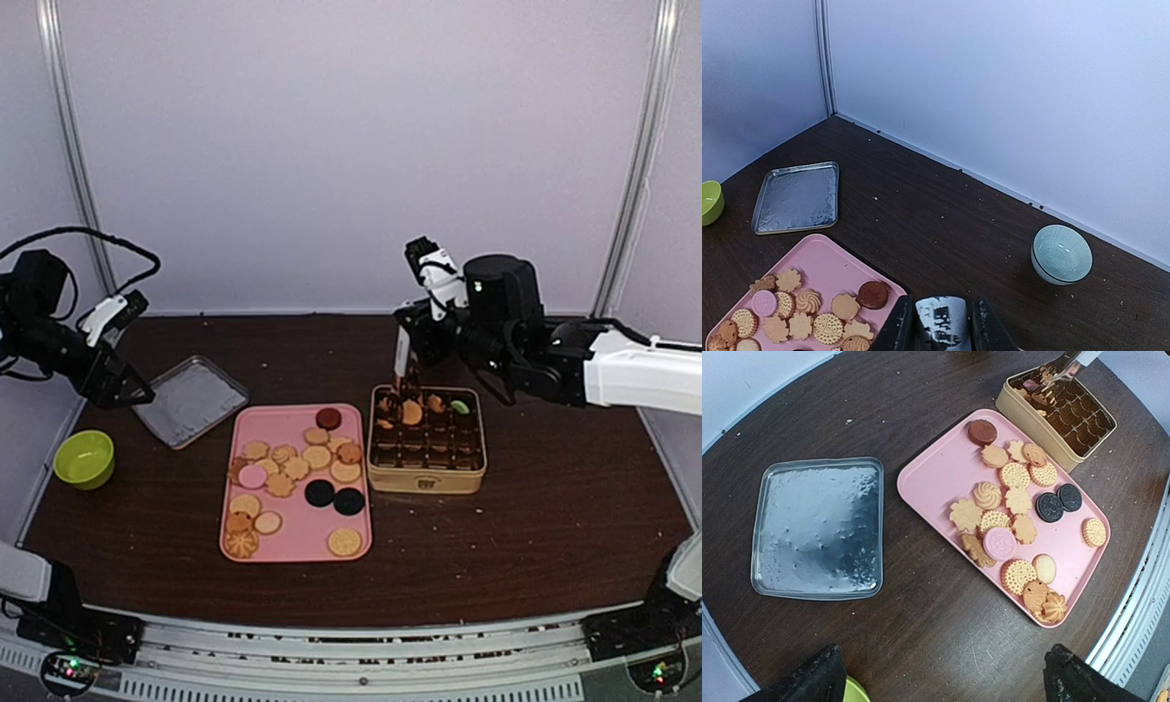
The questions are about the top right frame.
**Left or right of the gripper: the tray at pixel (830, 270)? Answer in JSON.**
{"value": "left"}

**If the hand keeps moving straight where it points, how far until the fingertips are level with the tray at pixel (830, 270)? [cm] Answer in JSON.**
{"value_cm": 19.6}

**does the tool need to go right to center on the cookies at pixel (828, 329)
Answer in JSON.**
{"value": false}

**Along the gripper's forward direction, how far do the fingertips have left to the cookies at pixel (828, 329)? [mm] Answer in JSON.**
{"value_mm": 100}

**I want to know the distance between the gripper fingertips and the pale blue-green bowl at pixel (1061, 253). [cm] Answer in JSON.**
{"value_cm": 37.0}

